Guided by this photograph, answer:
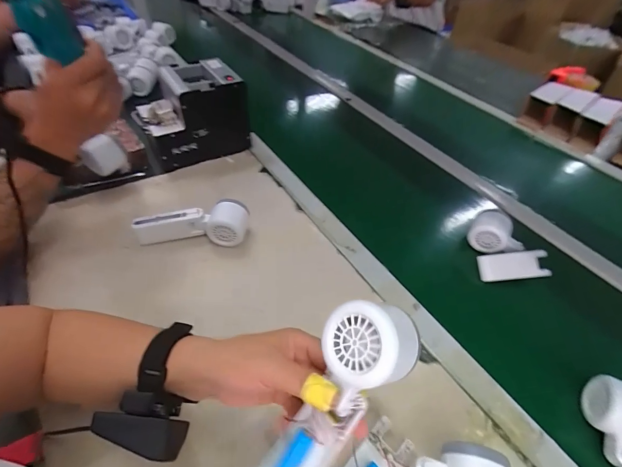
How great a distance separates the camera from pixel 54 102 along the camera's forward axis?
434 mm

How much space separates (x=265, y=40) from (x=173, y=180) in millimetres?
719

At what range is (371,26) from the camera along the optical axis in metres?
1.246

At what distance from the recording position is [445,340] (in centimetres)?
43.0

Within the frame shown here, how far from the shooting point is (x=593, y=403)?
364 millimetres

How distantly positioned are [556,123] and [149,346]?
1009mm

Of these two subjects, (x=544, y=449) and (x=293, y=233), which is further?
(x=293, y=233)

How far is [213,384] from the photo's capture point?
10.49 inches

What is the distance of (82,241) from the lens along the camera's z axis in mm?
486

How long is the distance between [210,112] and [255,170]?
0.129 meters

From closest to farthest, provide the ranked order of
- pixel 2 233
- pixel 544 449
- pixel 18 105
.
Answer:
1. pixel 544 449
2. pixel 2 233
3. pixel 18 105

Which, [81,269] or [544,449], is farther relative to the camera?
[81,269]

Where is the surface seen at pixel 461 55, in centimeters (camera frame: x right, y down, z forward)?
(60.7, -71.7, 133.0)

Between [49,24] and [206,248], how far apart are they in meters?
0.311

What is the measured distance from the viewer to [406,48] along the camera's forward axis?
3.995ft

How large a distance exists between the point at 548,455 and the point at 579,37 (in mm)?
2268

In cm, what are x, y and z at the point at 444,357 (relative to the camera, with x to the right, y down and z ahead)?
(16.5, 15.4, 41.0)

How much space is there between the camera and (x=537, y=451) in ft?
1.147

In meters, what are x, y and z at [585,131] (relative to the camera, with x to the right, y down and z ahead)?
(0.671, -0.249, 0.807)

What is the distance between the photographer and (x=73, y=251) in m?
0.476

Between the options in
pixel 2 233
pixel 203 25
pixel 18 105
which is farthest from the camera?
pixel 203 25

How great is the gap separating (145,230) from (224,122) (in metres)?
0.247

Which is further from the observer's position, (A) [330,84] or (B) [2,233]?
(A) [330,84]
